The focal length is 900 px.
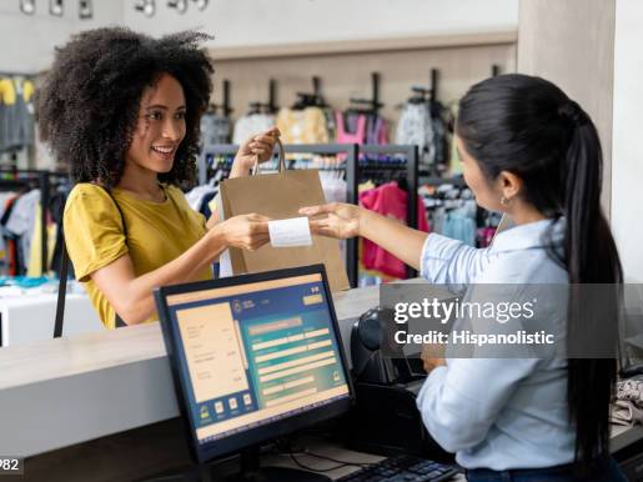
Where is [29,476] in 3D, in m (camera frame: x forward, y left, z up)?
(1.67, 0.54, -0.44)

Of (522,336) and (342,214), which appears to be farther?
(342,214)

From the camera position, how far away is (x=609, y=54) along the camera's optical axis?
3274 mm

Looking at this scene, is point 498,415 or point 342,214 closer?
point 498,415

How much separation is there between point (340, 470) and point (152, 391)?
0.54m

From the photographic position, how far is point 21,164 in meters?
10.5

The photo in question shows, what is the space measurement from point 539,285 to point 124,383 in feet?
2.37

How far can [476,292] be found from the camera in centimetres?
149

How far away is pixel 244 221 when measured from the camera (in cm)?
195

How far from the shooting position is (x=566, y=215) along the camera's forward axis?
145cm

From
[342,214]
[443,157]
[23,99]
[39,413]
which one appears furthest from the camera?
[23,99]

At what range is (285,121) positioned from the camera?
8957 mm

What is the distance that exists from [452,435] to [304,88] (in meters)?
7.85

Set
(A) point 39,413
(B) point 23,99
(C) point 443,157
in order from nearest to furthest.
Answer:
1. (A) point 39,413
2. (C) point 443,157
3. (B) point 23,99

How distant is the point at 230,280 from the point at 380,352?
49 centimetres

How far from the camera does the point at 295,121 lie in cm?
886

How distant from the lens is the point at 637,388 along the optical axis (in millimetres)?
2287

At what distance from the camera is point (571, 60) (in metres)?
3.15

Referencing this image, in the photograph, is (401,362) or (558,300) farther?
(401,362)

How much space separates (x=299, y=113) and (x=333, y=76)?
0.51m

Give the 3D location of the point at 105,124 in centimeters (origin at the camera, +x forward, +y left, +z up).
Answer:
(229, 55, 30)

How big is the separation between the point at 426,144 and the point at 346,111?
3.15 ft

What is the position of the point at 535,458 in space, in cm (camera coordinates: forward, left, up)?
(148, -35, -36)
